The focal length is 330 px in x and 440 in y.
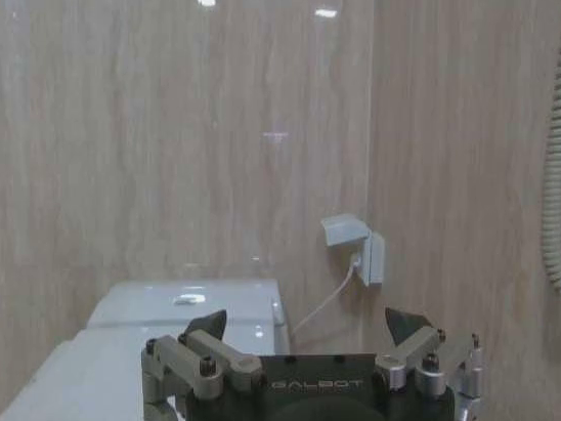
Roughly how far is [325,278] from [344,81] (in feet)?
1.434

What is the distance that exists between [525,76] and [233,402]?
18.24 inches

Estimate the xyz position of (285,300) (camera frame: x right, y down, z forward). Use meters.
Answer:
(0.014, 0.201, 0.991)

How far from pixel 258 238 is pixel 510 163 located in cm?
67.2

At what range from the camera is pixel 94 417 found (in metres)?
0.516

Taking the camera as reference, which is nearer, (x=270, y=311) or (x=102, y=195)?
(x=270, y=311)

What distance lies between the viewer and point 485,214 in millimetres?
471

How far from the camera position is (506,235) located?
42.9 cm

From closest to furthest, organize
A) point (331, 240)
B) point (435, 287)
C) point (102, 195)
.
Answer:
point (435, 287), point (331, 240), point (102, 195)

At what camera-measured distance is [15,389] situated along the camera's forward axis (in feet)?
3.079

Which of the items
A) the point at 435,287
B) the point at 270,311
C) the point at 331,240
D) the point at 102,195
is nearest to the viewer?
the point at 435,287

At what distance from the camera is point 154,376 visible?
0.161 meters

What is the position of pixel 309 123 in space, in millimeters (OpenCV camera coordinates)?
(84, -189, 961)

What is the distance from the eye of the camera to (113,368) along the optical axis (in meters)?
0.584

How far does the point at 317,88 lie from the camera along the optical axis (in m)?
0.954

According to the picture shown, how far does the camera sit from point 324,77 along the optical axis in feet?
3.124

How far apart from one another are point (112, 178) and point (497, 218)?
90.7 centimetres

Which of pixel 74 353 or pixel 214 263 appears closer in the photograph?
pixel 74 353

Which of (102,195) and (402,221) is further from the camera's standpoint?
(102,195)

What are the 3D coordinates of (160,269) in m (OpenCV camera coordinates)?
(-0.343, 0.127, 0.961)

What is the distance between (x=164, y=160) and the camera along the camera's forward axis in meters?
0.938

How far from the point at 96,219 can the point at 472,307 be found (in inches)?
36.27

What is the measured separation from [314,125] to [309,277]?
1.101ft
